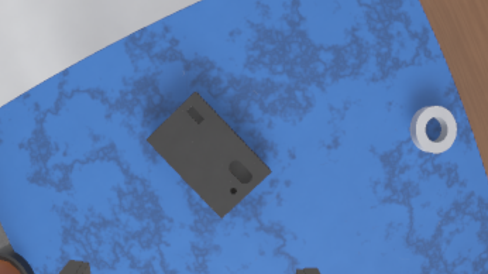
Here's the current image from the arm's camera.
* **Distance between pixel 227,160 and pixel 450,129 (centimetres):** 27.7
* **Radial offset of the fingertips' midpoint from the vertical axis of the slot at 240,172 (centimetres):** 1.6
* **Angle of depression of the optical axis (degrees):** 87
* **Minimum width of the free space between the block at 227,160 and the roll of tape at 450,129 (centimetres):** 18.2
